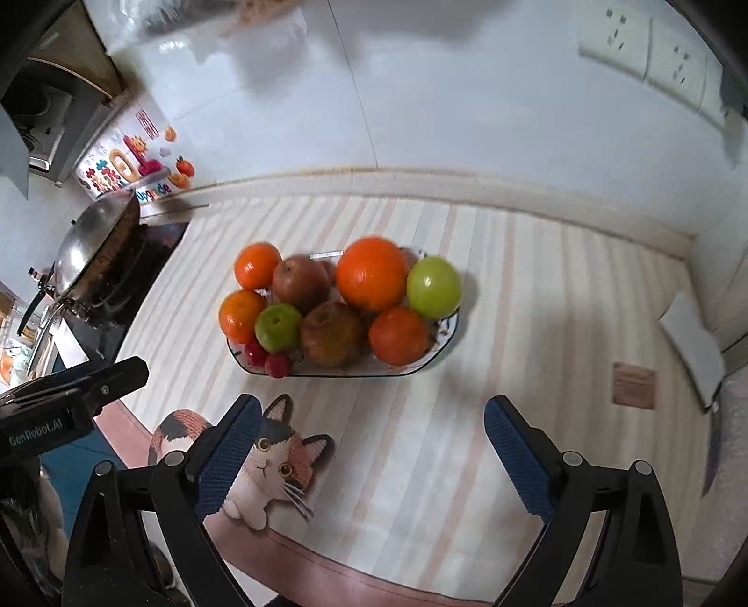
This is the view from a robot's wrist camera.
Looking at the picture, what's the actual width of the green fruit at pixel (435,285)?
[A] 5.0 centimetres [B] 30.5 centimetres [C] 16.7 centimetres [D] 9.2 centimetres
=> A
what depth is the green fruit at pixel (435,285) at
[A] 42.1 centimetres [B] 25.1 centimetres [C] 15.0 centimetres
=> B
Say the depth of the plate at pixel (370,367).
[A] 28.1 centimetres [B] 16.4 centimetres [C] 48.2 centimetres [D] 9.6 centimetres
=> A
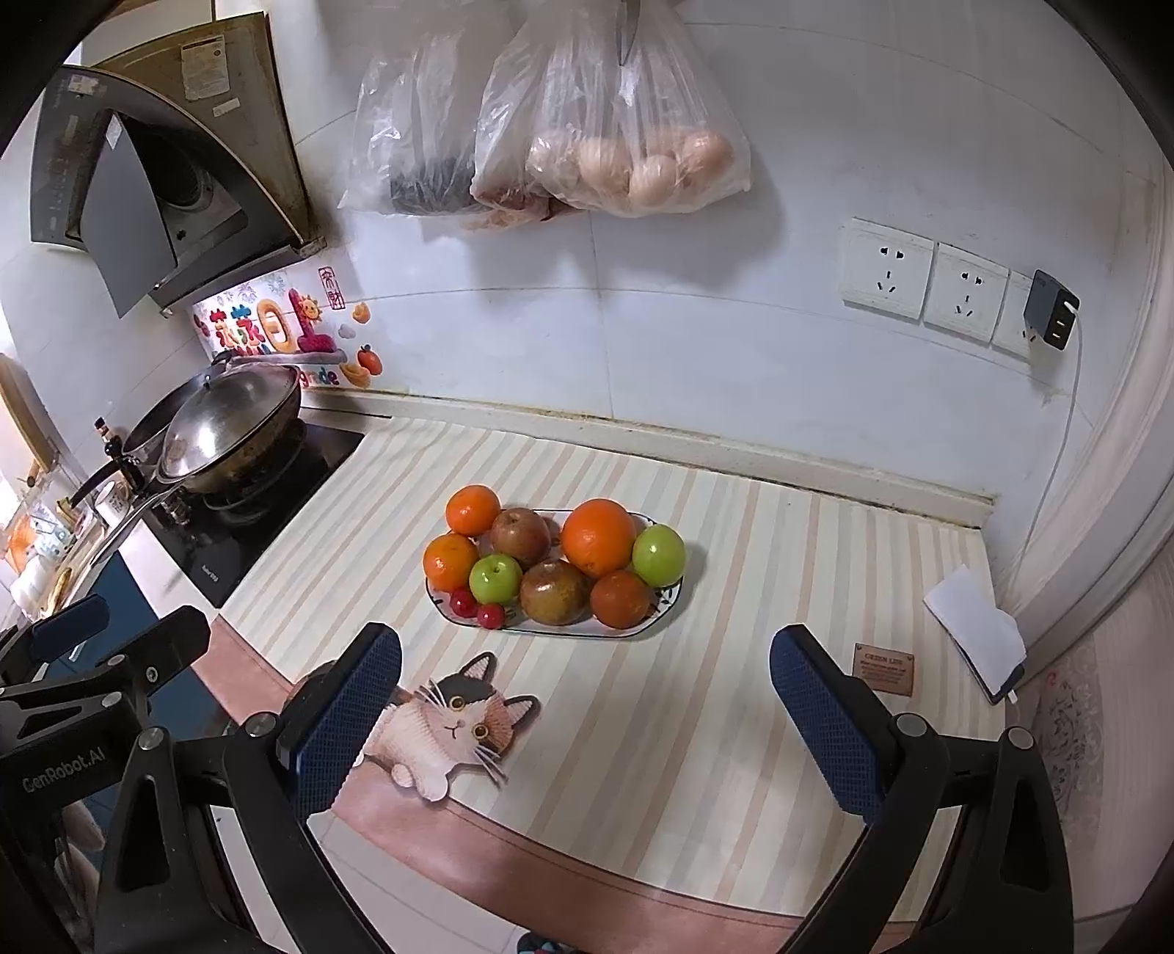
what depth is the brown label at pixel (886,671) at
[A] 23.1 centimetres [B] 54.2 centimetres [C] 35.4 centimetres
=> C
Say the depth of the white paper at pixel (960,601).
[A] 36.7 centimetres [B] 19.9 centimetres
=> A
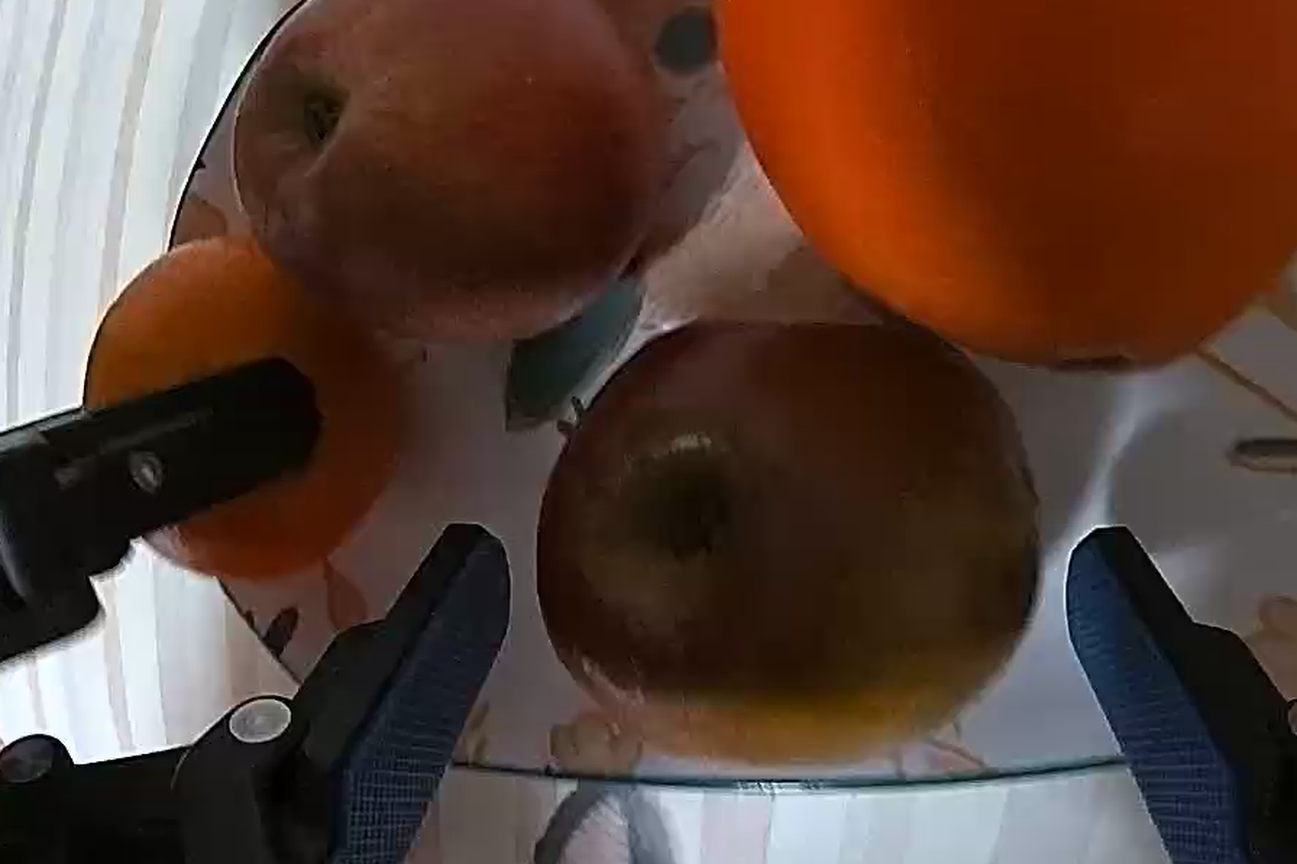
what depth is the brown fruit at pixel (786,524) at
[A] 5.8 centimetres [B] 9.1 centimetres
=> B
